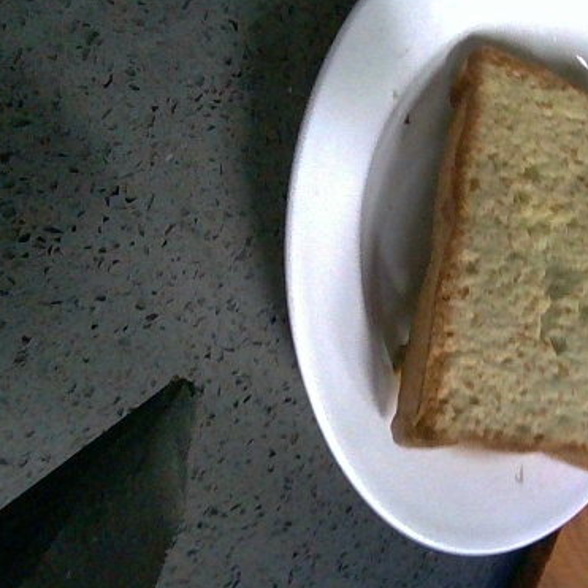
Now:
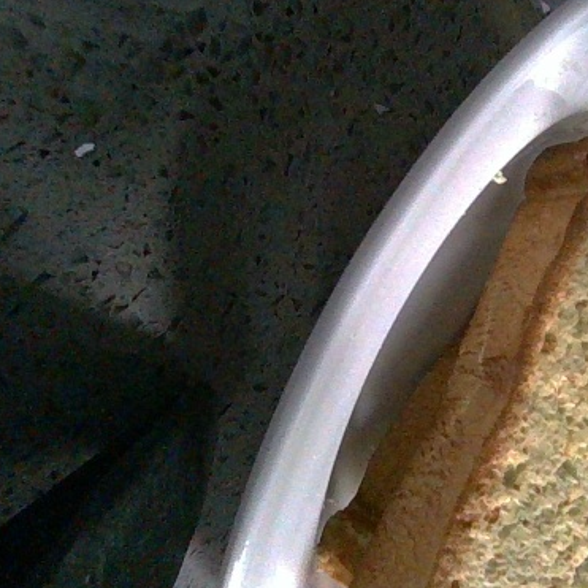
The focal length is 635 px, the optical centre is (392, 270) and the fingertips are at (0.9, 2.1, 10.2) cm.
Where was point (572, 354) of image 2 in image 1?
[494, 186]
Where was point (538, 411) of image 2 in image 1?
[478, 225]
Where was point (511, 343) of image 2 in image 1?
[449, 190]
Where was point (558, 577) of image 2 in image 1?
[529, 322]
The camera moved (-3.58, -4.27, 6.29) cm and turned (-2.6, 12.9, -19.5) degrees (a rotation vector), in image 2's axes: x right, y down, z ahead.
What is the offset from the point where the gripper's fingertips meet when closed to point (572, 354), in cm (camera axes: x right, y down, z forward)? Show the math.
In image 1: (494, 186)
Lens distortion: small
With the camera's turn undone = (494, 186) rotated by (2.6, -12.9, 19.5) degrees = (380, 173)
Parallax in x = 380 − 572 = -192 px
Pixels from centre = 380 − 392 = -12 px
Depth = (focal length × move right − pixels from centre × move ahead) / parallax = (635 × (-3.58) − (-12) × 6.29) / (-192) = (-2273.3 − (-75.48)) / (-192) = -2197.82 / (-192) = 11.4 cm
Right of the camera = (x − centre x) × depth / focal length = (572 − 392) × 11.4 / 635 = 3.2 cm
Down from the camera = (y − centre y) × depth / focal length = (354 − 270) × 11.4 / 635 = 1.5 cm
Offset = (right, down, depth) − fingertips = (3.2, 1.5, 11.4) − (0.9, 2.1, 10.2) = (2.3, -0.6, 1.2) cm
Would closing now pinch that exact spot? maybe
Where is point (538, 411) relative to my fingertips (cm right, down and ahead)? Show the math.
In image 1: (478, 225)
Lens distortion: small
With the camera's turn undone = (478, 225) rotated by (2.6, -12.9, 19.5) degrees = (352, 204)
Parallax in y = 204 − 411 = -207 px
Pixels from centre = 204 − 270 = -66 px
Depth = (focal length × move down − pixels from centre × move ahead) / parallax = (635 × (-4.27) − (-66) × 6.29) / (-207) = (-2711.45 − (-415.14)) / (-207) = -2296.31 / (-207) = 11.1 cm
Right of the camera = (x − centre x) × depth / focal length = (538 − 392) × 11.1 / 635 = 2.6 cm
Down from the camera = (y − centre y) × depth / focal length = (411 − 270) × 11.1 / 635 = 2.5 cm
Offset = (right, down, depth) − fingertips = (2.6, 2.5, 11.1) − (0.9, 2.1, 10.2) = (1.7, 0.4, 0.9) cm
Would closing now pinch that exact spot? maybe
